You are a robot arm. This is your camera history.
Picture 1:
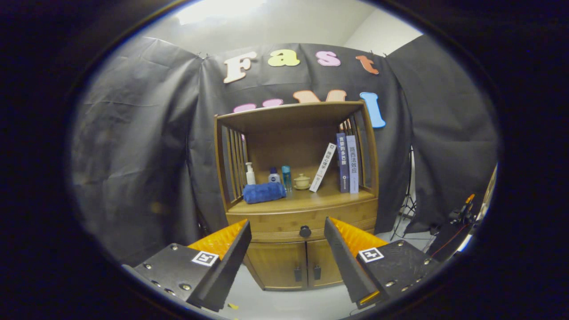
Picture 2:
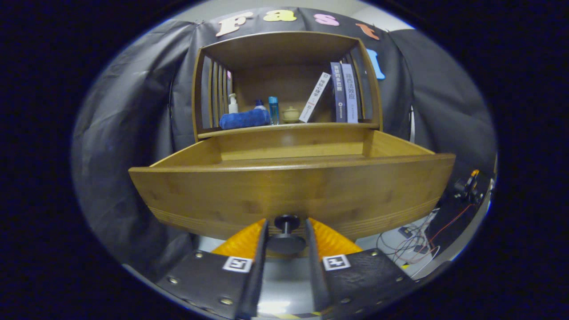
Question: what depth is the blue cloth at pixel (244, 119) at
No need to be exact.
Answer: About 0.45 m.

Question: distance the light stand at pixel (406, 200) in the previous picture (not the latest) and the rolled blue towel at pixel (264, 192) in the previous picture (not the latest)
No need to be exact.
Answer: About 1.24 m.

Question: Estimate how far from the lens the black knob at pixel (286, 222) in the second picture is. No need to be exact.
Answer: About 0.15 m.

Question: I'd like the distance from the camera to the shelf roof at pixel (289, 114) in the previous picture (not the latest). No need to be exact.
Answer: About 0.52 m.

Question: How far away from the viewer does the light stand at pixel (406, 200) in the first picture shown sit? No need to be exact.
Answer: About 0.94 m.

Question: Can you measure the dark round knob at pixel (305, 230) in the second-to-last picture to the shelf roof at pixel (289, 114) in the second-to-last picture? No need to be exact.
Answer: About 0.48 m.

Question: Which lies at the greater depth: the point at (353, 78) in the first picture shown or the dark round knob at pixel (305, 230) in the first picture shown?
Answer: The point at (353, 78) in the first picture shown.

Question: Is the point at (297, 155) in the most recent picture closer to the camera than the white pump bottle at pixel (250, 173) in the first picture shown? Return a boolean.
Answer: True

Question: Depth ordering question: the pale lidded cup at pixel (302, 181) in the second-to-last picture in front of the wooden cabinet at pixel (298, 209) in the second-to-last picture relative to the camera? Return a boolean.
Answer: False

